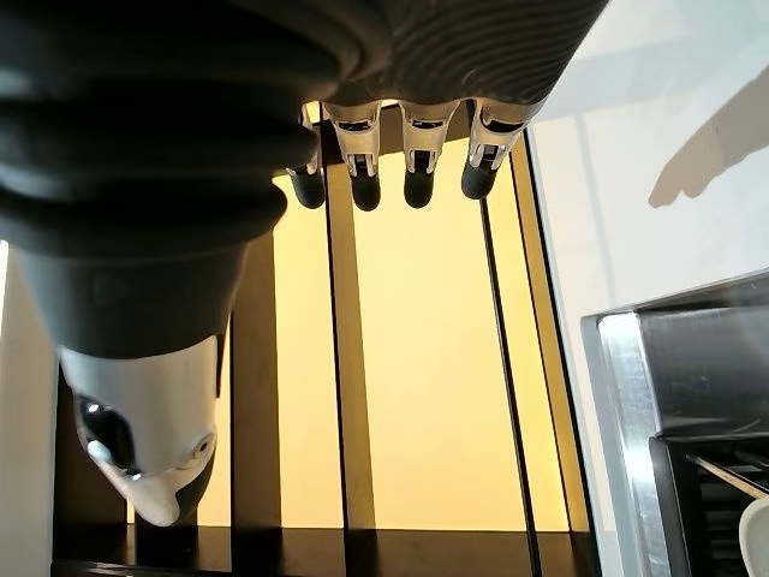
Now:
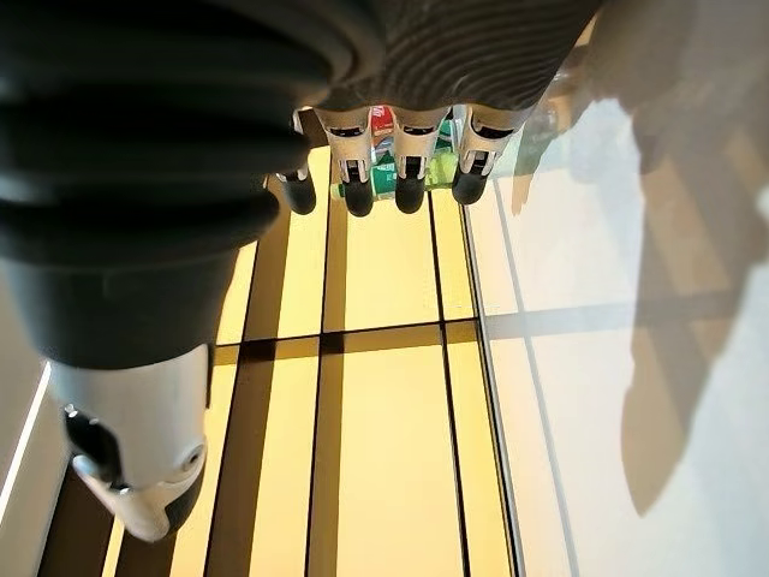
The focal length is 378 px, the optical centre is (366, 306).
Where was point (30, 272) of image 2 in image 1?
on the gripper
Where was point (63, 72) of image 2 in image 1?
on the gripper
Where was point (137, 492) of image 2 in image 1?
on the gripper
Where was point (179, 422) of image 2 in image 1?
on the gripper
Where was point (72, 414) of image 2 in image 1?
on the gripper
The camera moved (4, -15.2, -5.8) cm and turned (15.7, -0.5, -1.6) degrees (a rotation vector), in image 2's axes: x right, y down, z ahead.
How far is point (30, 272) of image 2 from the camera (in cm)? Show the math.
Match in image 1: it moves with the camera, so can't triangulate
Estimated depth ≈ 4.7 cm
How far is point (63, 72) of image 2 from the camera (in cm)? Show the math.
Match in image 1: it moves with the camera, so can't triangulate
Estimated depth ≈ 3.7 cm
